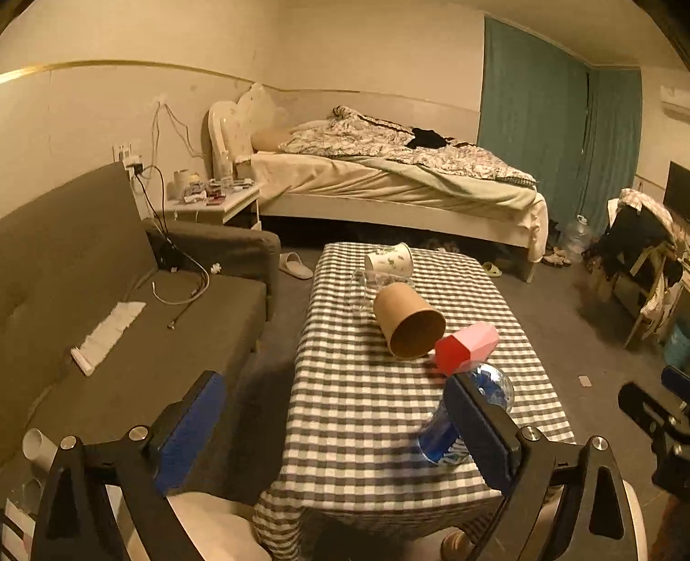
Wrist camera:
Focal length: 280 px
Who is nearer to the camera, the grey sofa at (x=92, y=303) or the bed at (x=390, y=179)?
The grey sofa
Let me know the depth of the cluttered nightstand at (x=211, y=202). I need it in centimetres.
About 110.5 centimetres
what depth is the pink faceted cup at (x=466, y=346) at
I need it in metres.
About 0.333 metres
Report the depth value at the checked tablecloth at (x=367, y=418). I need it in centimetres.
About 30.4 centimetres
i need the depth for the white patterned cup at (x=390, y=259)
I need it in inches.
About 21.1 inches
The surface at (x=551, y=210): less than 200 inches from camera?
Yes
